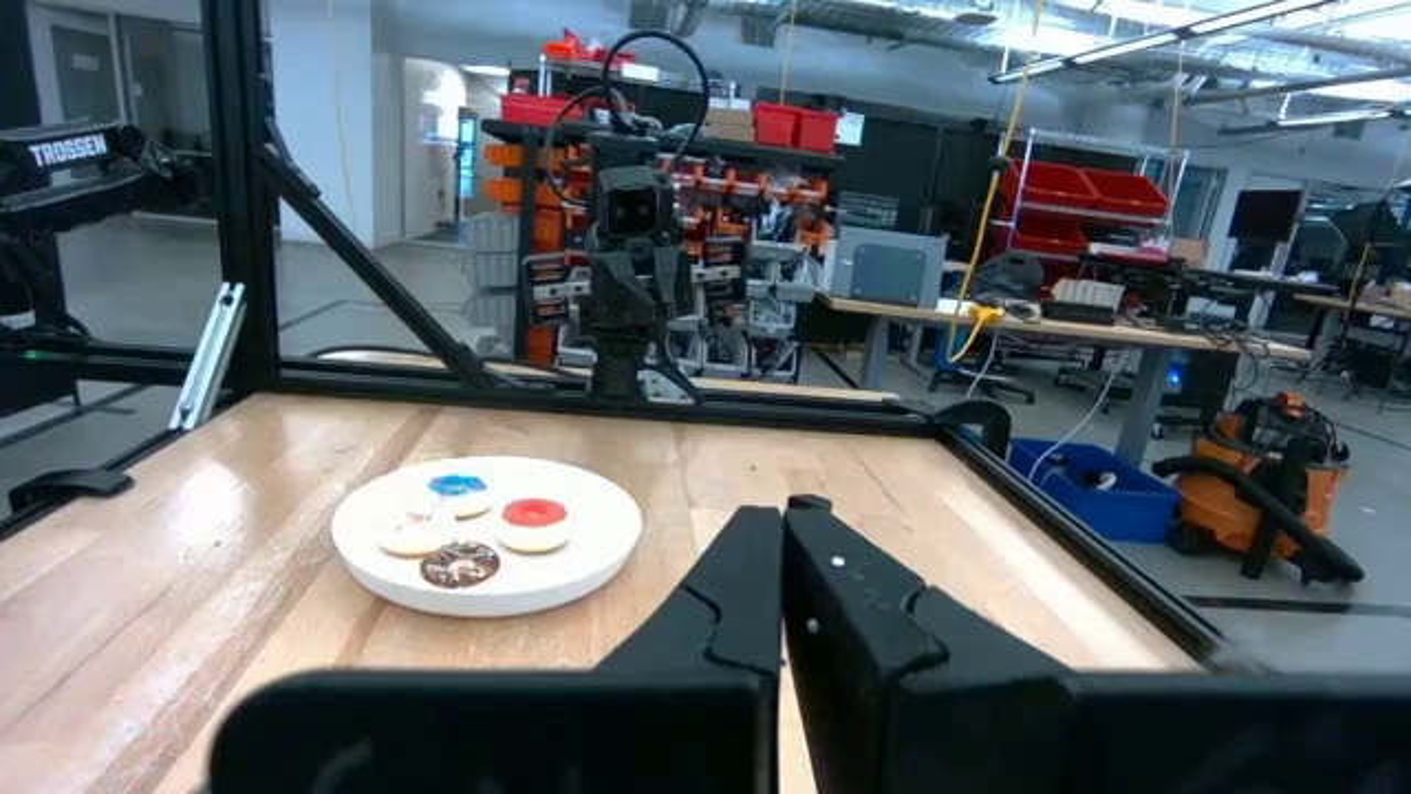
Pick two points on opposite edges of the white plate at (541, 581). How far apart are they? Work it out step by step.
Actual size ≈ 18.5 cm
Opposite edges: (334, 537), (638, 537)
Apparent size = 638 − 334 = 304 px
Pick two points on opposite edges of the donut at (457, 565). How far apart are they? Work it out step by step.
Actual size ≈ 4.4 cm
Opposite edges: (419, 565), (499, 565)
Apparent size = 499 − 419 = 80 px
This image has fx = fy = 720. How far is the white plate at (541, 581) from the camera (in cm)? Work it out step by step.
Depth = focal length × actual size ÷ apparent size = 720 × 18.5 ÷ 304 = 43.8 cm
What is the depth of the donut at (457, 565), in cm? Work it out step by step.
Depth = focal length × actual size ÷ apparent size = 720 × 4.4 ÷ 80 = 39.6 cm
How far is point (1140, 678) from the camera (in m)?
0.04
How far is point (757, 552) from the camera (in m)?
0.08
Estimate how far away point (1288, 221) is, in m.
3.41
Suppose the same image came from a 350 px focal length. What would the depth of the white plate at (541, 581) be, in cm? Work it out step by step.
Depth = focal length × actual size ÷ apparent size = 350 × 18.5 ÷ 304 = 21.3 cm
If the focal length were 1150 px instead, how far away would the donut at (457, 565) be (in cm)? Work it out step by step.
Depth = focal length × actual size ÷ apparent size = 1150 × 4.4 ÷ 80 = 63.2 cm
